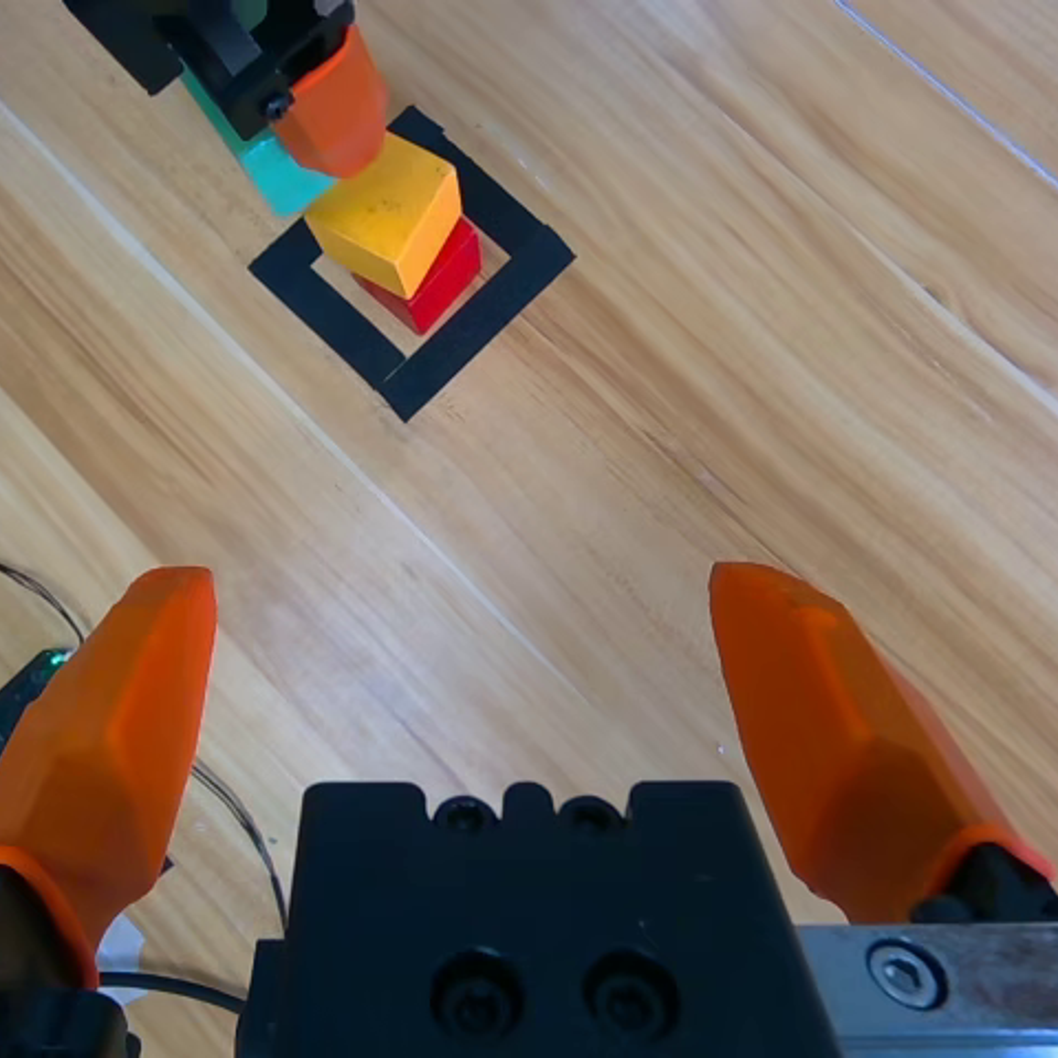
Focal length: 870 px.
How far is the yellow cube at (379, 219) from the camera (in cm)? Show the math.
Real span ≈ 5.0 cm
Endpoints: (350, 271), (421, 149)
Span in pixels = sqrt((421 - 350)^2 + (271 - 149)^2) = 141 px
Depth = focal length * real span / span in pixels = 870 * 5.0 / 141 = 30.9 cm
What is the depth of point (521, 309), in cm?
36.9
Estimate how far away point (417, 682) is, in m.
0.36
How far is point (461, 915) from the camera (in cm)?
7.7
